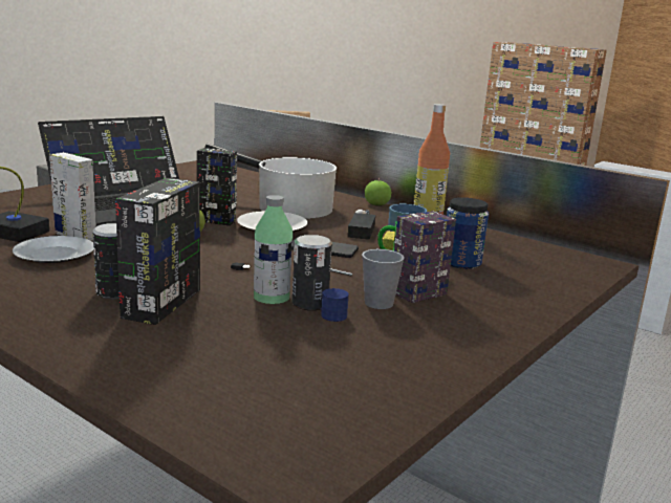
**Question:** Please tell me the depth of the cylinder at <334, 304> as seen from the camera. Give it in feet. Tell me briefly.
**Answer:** 4.0 feet from the camera.

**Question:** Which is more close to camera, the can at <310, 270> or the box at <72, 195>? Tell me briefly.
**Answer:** Closer: the can

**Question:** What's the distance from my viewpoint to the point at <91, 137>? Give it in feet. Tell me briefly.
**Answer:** Roughly 6.1 feet from the viewpoint.

